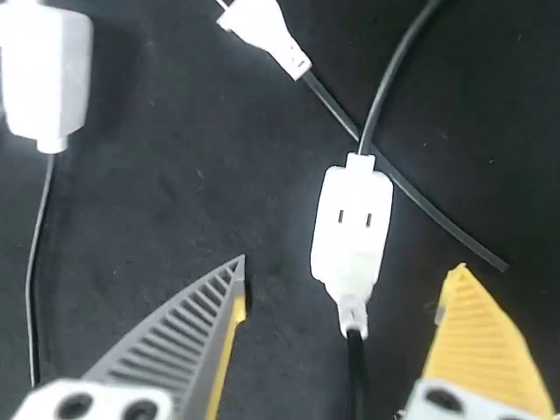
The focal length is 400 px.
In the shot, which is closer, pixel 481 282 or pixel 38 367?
pixel 481 282

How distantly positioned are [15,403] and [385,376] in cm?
21.1

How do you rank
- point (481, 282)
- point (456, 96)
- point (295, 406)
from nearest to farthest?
point (456, 96), point (481, 282), point (295, 406)

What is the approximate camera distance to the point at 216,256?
0.193 m

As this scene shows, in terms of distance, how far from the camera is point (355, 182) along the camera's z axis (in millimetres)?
164

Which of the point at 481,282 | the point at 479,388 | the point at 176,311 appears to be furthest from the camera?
the point at 481,282

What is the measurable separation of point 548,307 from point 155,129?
203mm

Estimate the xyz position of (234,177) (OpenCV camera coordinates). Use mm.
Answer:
(-16, -13, 181)

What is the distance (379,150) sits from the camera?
0.571 feet

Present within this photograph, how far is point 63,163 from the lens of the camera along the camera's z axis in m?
0.184

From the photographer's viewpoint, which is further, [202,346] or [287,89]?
[287,89]

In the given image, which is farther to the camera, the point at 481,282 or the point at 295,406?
the point at 295,406

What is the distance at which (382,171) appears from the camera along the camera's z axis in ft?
0.576

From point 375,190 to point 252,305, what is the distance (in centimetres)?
8.6

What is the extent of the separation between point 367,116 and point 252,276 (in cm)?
9.2

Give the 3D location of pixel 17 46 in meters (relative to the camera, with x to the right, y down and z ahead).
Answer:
(-0.092, -0.058, 0.145)

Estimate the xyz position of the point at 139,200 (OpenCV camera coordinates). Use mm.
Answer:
(-61, -2, 187)

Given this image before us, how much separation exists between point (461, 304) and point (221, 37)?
13.2 cm

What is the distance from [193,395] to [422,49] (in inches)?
5.93

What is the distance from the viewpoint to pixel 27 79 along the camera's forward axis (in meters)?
0.149

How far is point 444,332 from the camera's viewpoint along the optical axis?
9.4cm

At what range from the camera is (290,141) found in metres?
0.175

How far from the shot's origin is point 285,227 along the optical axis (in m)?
0.187
